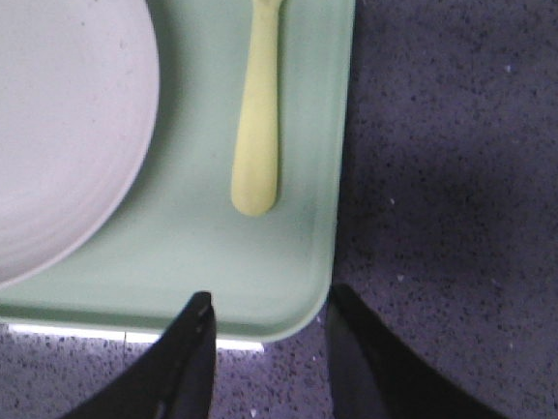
Is the plate at (60, 55) on the gripper's line, within 50 mm?
No.

Is the tray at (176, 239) on the gripper's line, within 30 mm?
No.

In this picture, the fork is left of the gripper or right?
Left.

What's the range from the camera to the plate at (60, 55), in millimeters? A rough figure will do.
234 mm.

Approach-axis distance from fingertips to the fork, please. Give it in millimeters. A rough figure will do.
122 mm.

